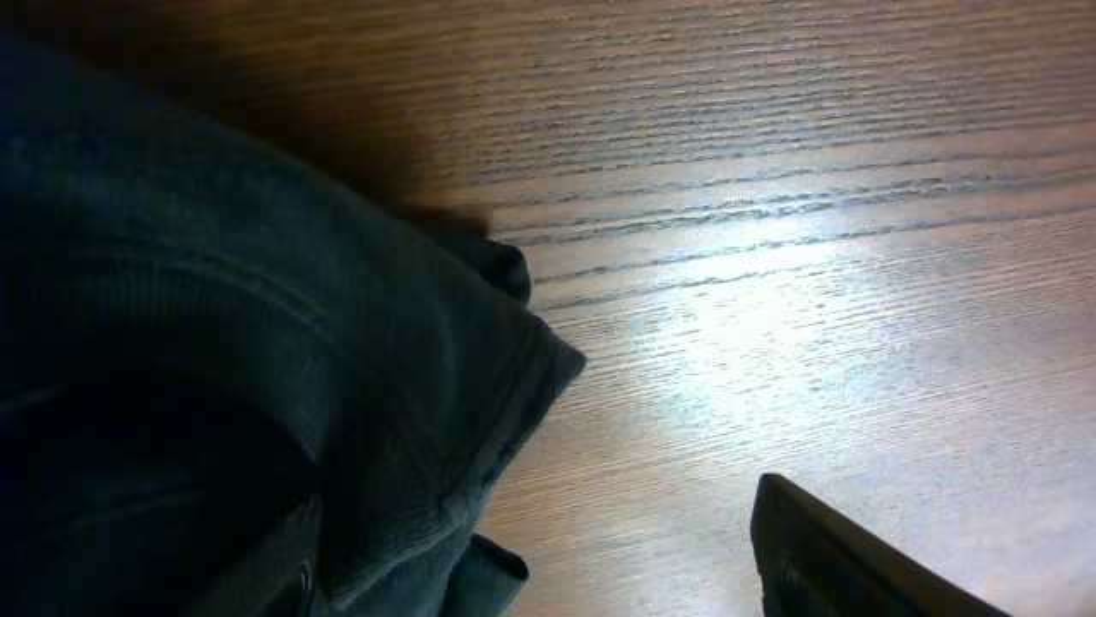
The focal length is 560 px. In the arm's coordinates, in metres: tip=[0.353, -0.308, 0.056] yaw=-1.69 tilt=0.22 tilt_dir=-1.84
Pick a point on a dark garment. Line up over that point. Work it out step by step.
Dark garment: pixel (317, 359)
Going straight down, the gripper lands at: (495, 324)
Offset right in the picture ~ -0.034 m
Offset up in the picture ~ 0.025 m, ignoring height (the point only appears below the landing spot because of the viewpoint)
Picture right, in the arm's axes = (cos(yaw), sin(yaw)) = (cos(-1.69), sin(-1.69)) = (-0.119, -0.993)
Picture up, in the arm's axes = (-sin(yaw), cos(yaw)) = (0.993, -0.119)
Move = offset right * picture right + offset up * picture up = -0.034 * (-0.119, -0.993) + 0.025 * (0.993, -0.119) = (0.029, 0.031) m
Goal = tip + move = (0.353, -0.308) + (0.029, 0.031) = (0.382, -0.277) m
Distance to move = sqrt(0.029**2 + 0.031**2) = 0.042 m
Lined up to begin with (within 0.02 m)? 0.042 >= 0.02, so no
